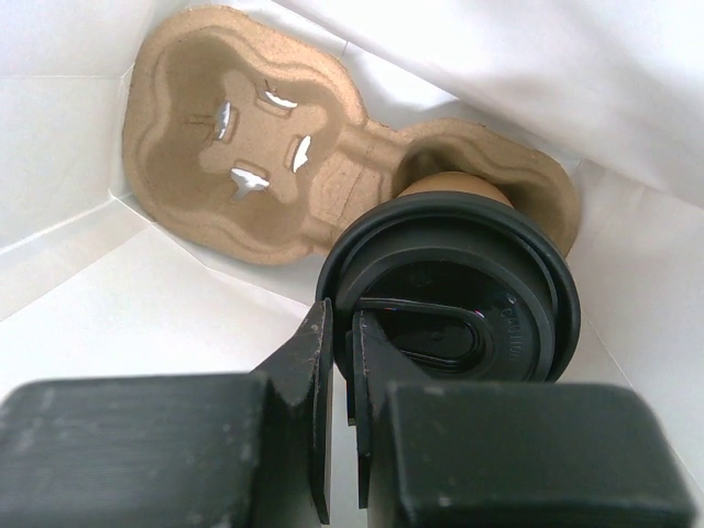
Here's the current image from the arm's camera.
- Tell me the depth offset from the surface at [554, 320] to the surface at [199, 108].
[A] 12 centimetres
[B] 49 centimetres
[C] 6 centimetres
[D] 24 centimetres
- [C] 6 centimetres
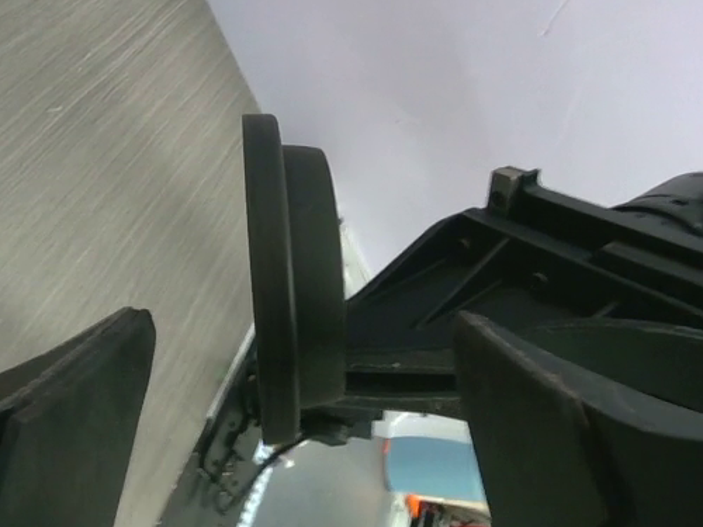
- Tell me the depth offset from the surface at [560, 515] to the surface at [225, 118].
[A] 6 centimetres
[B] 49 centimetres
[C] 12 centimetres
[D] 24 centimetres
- [B] 49 centimetres
